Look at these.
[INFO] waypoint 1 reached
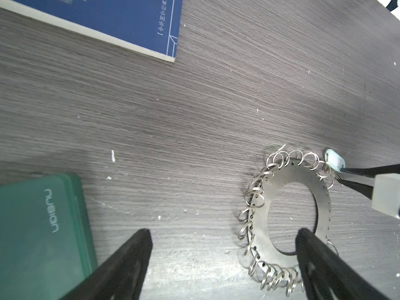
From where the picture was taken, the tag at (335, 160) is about 234 millimetres away.
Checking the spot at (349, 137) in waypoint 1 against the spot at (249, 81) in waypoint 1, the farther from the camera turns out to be the spot at (349, 137) in waypoint 1.
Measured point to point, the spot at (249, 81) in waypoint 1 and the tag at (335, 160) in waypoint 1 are 177 millimetres apart.
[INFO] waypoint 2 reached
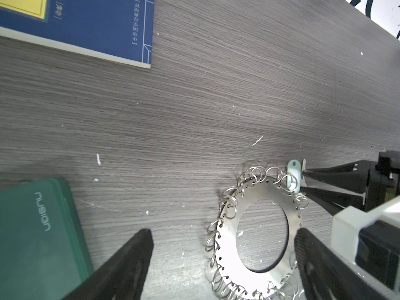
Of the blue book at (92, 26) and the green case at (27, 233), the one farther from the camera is the blue book.
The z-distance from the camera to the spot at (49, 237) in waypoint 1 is 127 millimetres.
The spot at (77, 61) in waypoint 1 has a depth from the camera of 156 millimetres.
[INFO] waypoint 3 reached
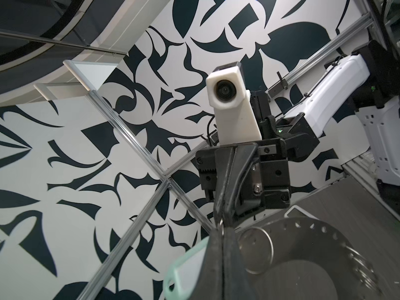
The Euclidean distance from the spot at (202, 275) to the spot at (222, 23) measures 723 millimetres.
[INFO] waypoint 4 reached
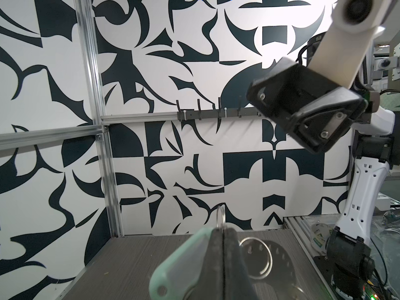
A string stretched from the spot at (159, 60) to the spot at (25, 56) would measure 346 millimetres.
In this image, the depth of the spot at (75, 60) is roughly 620 millimetres.
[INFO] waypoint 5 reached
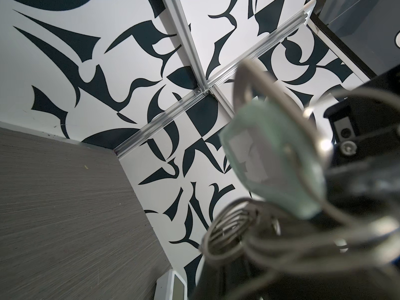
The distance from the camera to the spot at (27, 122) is 435 millimetres.
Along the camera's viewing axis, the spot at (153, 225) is 658 millimetres out.
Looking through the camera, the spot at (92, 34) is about 358 millimetres away.
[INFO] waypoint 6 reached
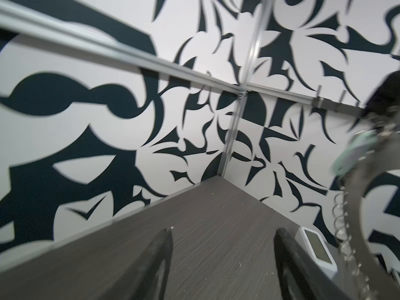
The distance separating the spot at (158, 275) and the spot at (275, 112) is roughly 742 millimetres.
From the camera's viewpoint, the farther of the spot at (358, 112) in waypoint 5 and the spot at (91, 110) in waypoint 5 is the spot at (91, 110) in waypoint 5.
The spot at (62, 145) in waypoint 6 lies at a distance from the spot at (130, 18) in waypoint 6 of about 289 millimetres.
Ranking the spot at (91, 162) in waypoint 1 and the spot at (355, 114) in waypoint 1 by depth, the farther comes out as the spot at (355, 114) in waypoint 1.
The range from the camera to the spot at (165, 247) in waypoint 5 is 636 millimetres.
